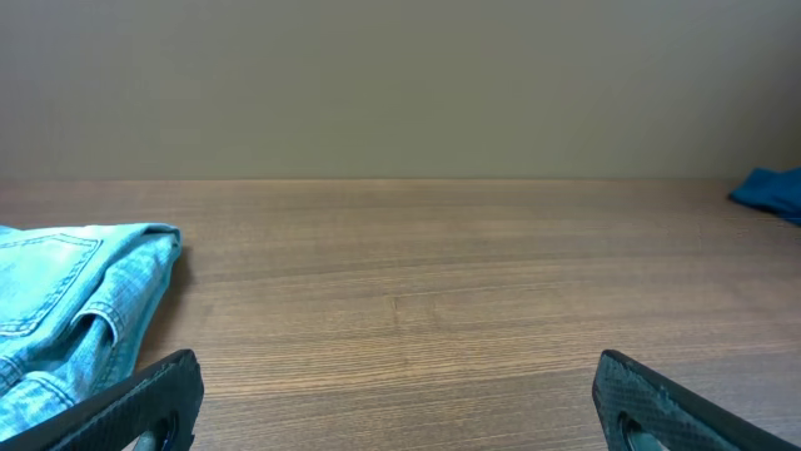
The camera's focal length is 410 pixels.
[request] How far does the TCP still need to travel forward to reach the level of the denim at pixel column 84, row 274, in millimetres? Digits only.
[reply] 195
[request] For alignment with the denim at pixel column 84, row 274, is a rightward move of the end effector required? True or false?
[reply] False.
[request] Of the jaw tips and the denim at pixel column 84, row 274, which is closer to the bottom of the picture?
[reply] The jaw tips.
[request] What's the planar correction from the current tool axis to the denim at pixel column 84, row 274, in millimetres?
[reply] left: 249 and down: 101
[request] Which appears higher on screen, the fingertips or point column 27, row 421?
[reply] The fingertips.
